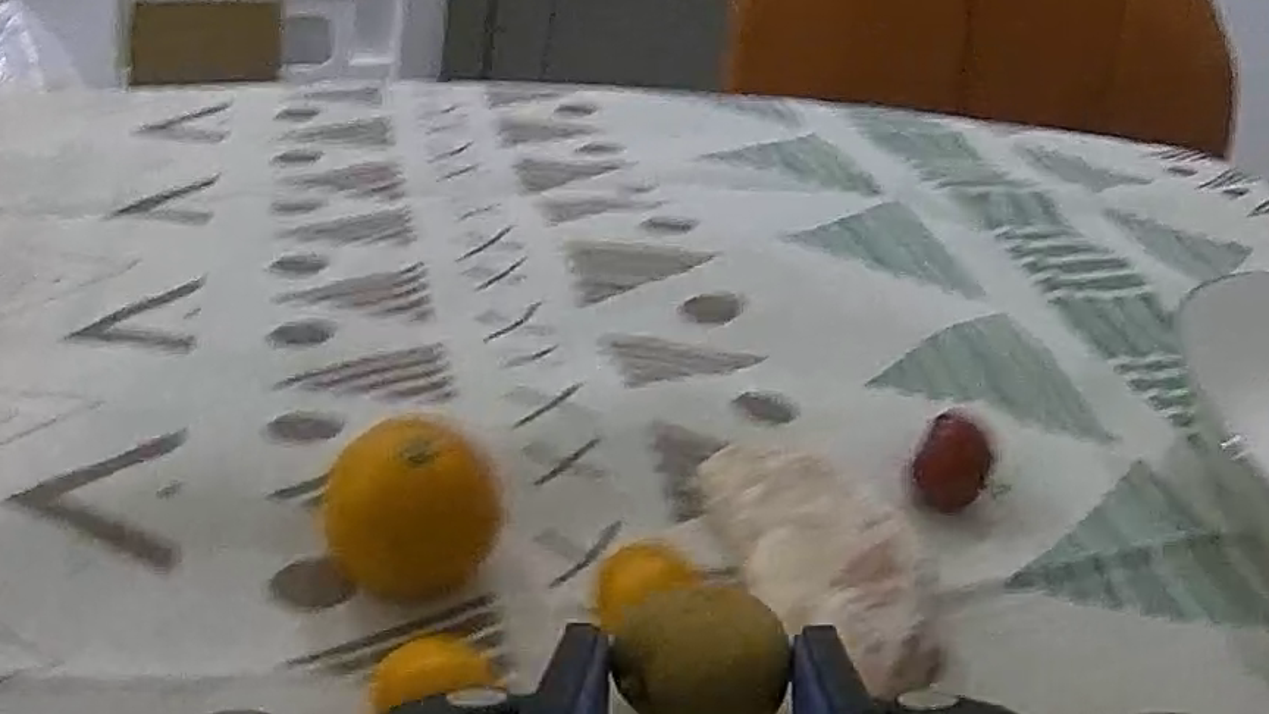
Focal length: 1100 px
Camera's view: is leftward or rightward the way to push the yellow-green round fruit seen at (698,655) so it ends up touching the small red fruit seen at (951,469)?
rightward
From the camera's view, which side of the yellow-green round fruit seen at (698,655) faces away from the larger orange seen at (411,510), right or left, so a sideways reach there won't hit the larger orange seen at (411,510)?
right
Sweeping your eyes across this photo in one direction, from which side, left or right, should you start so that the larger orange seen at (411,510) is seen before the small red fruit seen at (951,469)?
left
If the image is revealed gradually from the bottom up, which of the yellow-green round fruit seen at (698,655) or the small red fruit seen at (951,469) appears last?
the small red fruit
